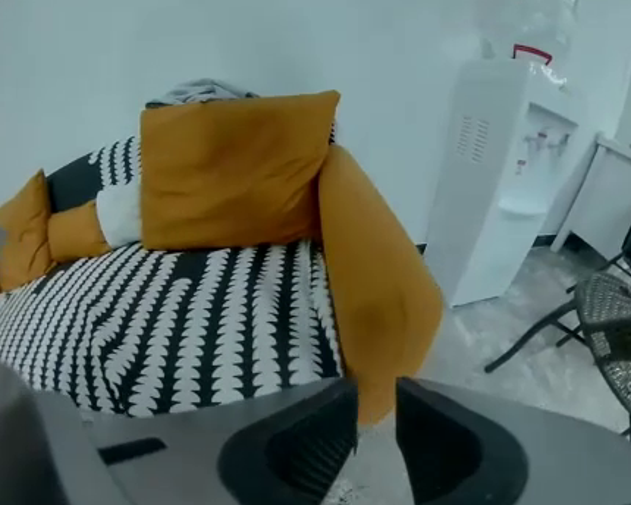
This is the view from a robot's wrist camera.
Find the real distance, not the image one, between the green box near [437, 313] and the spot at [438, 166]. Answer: not found
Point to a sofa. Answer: [370, 273]
